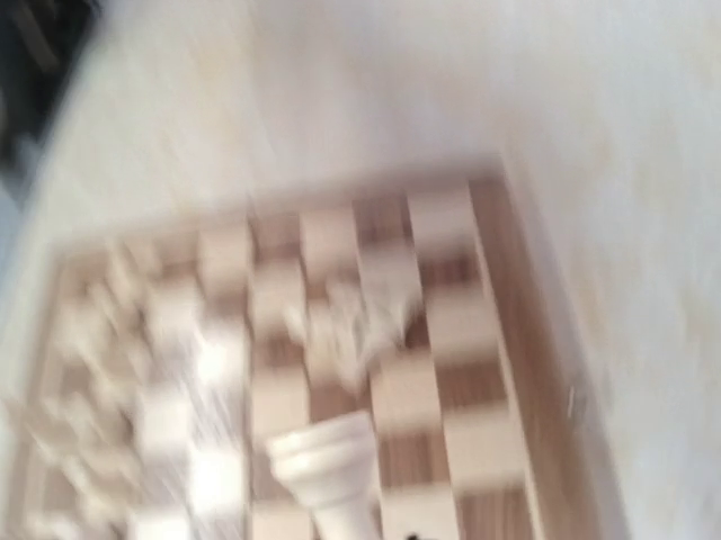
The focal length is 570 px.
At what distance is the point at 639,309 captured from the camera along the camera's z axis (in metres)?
0.275

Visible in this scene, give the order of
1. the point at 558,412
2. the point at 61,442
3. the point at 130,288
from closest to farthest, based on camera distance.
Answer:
the point at 558,412 < the point at 61,442 < the point at 130,288

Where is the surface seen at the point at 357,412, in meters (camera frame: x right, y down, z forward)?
(0.001, 0.063, 0.252)

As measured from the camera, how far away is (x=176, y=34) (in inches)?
20.07

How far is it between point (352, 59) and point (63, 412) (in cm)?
32.0

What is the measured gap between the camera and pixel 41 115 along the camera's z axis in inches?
18.66

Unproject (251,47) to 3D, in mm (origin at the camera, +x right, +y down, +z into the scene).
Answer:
(-88, -190, 467)

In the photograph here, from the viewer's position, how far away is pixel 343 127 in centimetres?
38.9

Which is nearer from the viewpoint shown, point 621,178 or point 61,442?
point 61,442

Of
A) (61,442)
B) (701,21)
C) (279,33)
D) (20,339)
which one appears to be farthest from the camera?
(279,33)

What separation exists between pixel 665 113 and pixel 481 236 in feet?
0.558

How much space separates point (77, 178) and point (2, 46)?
16.3 centimetres

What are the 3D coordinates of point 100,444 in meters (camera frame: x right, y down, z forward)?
(-0.128, 0.088, 0.269)

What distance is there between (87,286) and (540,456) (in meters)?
0.267

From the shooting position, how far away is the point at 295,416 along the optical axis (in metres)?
0.257

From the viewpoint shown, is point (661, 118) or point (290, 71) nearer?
point (661, 118)

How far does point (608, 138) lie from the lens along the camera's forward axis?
338 millimetres

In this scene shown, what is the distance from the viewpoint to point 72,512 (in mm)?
252

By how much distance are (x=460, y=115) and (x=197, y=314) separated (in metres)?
0.213

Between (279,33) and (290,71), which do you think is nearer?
(290,71)

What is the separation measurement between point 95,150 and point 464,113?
0.292m

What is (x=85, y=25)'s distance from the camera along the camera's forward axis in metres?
0.543

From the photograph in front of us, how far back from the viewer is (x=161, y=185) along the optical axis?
396 millimetres
